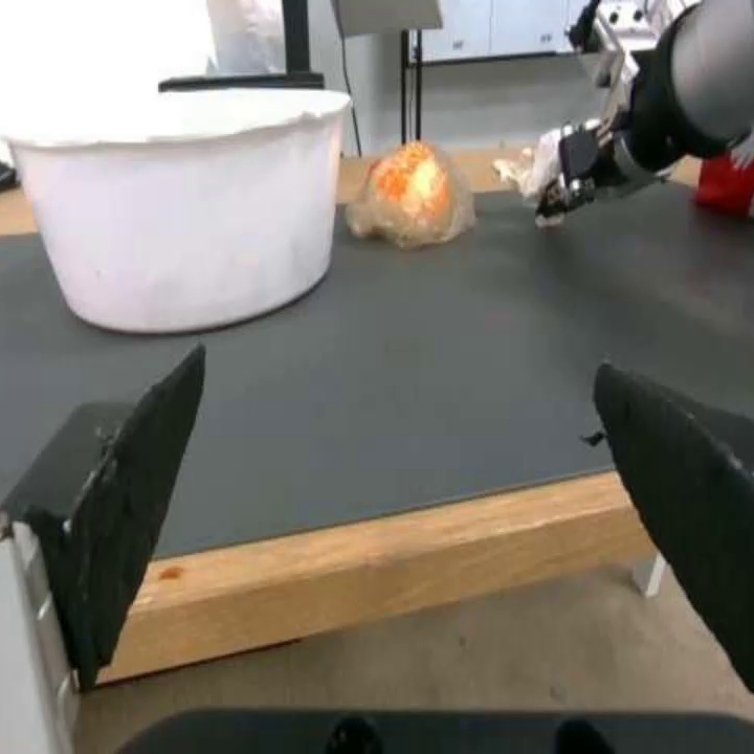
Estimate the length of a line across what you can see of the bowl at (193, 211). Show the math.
True span ≈ 18.2 cm
Endpoints: (34, 219), (336, 204)
Apparent span = √((336 − 34)² + (219 − 204)²) = 302 px
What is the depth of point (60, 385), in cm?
26.5
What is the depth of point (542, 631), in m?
1.081
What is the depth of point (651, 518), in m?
0.109
